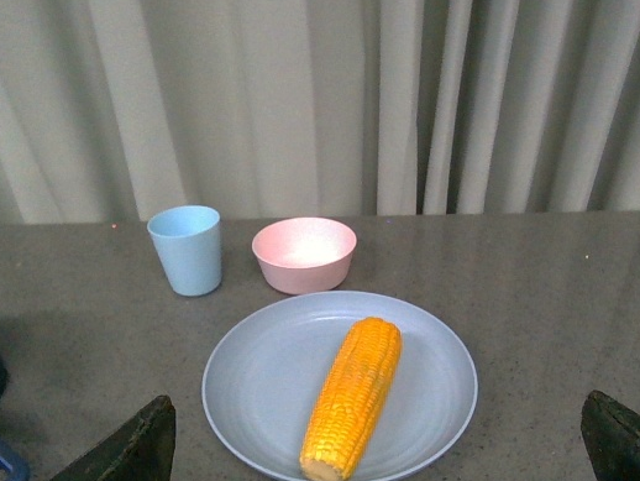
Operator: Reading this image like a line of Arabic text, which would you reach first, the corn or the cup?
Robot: the corn
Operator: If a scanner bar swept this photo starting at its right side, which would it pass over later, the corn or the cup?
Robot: the cup
